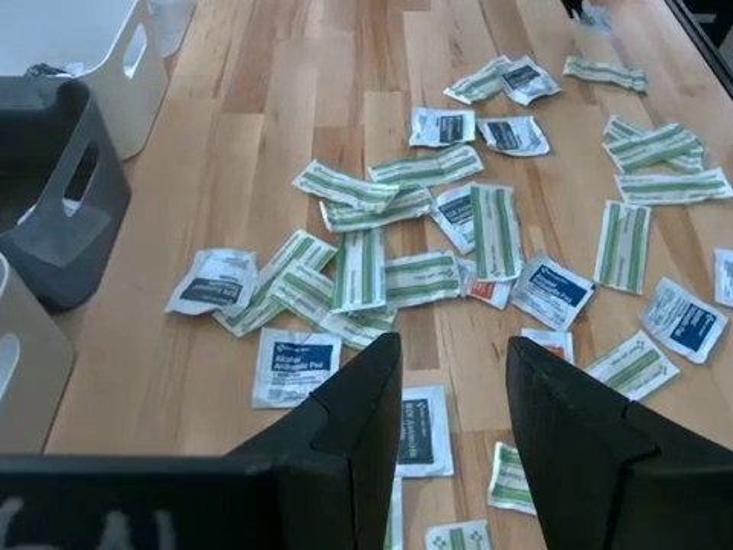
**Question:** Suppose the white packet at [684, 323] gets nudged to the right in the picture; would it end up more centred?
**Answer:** no

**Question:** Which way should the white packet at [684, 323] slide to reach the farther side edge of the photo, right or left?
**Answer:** left

